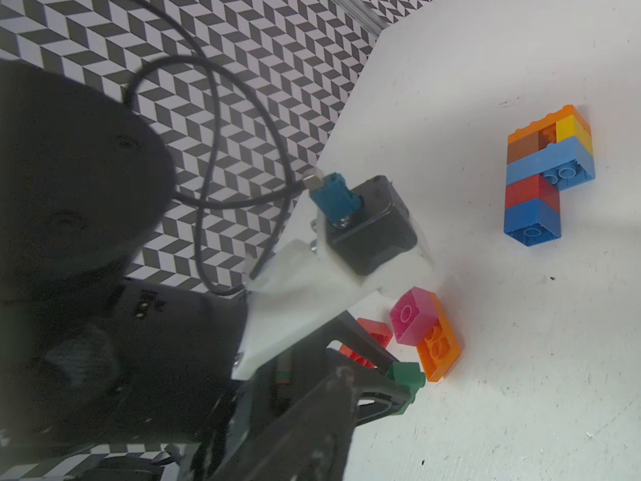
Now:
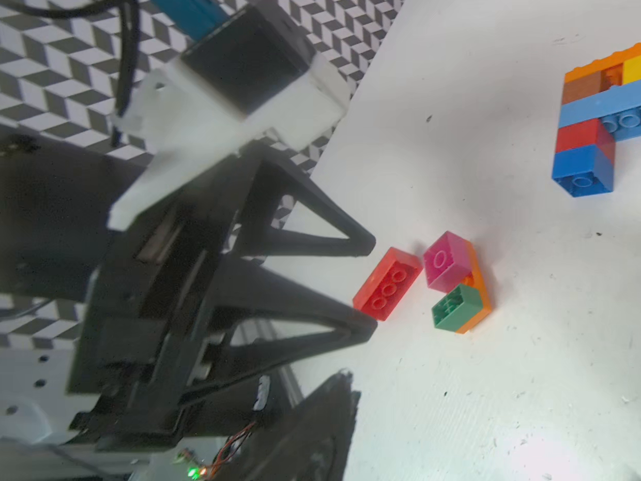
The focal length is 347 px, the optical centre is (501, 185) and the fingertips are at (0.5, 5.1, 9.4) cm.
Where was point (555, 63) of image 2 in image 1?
[501, 125]
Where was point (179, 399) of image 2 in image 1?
out of view
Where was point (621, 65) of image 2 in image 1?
[554, 125]
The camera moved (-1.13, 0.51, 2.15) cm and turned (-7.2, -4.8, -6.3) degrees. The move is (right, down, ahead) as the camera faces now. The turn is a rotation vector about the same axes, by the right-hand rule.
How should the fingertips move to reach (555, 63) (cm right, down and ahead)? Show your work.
In image 1: (501, 125)
Lens distortion: small, but non-square pixels can throw off triangulation
Depth ≈ 31.1 cm
Right of the camera ≈ 4.9 cm
Down from the camera ≈ -10.2 cm
From the fingertips = (right, down, depth) − fingertips = (4.9, -10.2, 31.1) − (0.5, 5.1, 9.4) = (4.4, -15.3, 21.7) cm
Would closing now pinch that exact spot? no
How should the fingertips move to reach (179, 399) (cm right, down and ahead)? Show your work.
In image 1: out of view, so can't triangulate
Depth ≈ 13.7 cm
Right of the camera ≈ -12.9 cm
Down from the camera ≈ 7.9 cm
From the fingertips = (right, down, depth) − fingertips = (-12.9, 7.9, 13.7) − (0.5, 5.1, 9.4) = (-13.4, 2.8, 4.3) cm
Would closing now pinch that exact spot? no
